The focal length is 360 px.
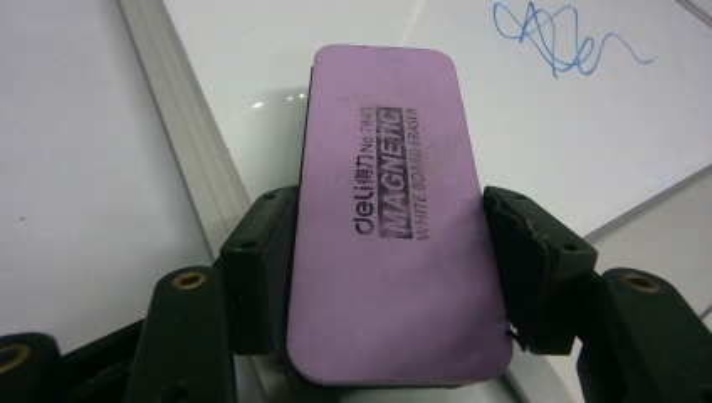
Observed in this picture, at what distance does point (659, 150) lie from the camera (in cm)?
20.2

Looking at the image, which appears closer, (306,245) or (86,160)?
(306,245)

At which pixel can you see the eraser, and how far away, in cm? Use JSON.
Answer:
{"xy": [390, 219], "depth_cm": 8.7}

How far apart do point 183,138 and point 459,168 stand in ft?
0.31

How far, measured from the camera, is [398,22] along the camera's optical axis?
0.660ft

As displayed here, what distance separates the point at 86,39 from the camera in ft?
0.51

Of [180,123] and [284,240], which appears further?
[180,123]

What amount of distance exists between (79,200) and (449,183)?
119 mm

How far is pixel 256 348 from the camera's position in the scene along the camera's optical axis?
2.89 inches

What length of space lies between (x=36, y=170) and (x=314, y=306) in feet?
0.37

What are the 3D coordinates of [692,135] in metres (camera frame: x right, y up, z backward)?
(0.206, 0.040, -0.219)

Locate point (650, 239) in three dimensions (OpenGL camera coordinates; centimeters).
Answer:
(14.1, -1.8, -17.1)

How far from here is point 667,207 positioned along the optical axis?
0.18 metres

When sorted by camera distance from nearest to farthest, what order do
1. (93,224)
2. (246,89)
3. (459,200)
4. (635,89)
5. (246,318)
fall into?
1. (246,318)
2. (459,200)
3. (93,224)
4. (246,89)
5. (635,89)

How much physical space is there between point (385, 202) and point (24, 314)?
106mm

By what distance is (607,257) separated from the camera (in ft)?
0.52

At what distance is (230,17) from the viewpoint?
16.9 centimetres

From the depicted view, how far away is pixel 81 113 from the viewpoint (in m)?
0.14
